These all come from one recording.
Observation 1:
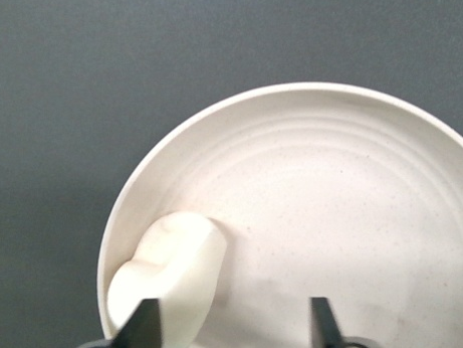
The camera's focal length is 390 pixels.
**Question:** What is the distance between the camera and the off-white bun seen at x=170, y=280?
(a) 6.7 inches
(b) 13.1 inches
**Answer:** a

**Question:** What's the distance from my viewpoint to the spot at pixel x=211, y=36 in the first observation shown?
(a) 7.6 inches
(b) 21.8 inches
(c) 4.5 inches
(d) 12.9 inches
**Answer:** a

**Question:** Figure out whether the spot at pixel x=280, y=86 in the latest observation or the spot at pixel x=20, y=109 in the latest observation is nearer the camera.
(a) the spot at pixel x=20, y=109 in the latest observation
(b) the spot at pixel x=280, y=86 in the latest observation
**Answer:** b

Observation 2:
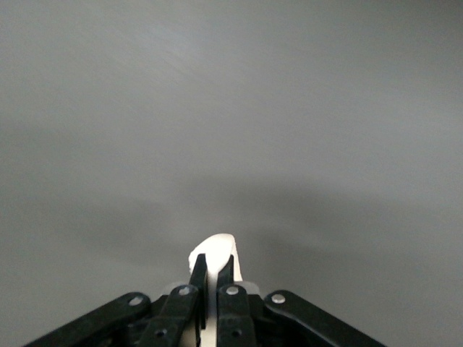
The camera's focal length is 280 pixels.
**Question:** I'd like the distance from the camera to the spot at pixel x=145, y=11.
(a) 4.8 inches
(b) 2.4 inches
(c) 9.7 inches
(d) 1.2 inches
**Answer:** c

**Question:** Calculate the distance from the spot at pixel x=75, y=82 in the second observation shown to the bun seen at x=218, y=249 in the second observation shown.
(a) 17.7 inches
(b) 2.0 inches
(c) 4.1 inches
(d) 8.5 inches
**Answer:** d

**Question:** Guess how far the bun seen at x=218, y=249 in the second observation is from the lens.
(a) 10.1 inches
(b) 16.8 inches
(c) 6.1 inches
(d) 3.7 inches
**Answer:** c

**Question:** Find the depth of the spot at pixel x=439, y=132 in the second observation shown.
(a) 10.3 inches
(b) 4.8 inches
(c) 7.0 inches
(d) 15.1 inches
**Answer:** a

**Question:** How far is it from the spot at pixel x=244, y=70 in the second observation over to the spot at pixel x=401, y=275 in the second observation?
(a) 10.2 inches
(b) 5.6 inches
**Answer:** a

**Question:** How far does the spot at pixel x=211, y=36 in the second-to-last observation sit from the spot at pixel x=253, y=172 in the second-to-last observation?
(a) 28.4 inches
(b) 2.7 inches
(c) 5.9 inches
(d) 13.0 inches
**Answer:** b

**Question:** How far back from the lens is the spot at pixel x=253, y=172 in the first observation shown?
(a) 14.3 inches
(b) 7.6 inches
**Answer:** b

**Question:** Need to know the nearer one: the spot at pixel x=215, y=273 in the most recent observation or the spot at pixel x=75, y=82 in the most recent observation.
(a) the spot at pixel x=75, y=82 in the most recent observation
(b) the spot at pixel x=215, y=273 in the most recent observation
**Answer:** b

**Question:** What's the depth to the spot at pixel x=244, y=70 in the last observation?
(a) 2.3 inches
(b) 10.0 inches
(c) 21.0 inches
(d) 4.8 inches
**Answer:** b

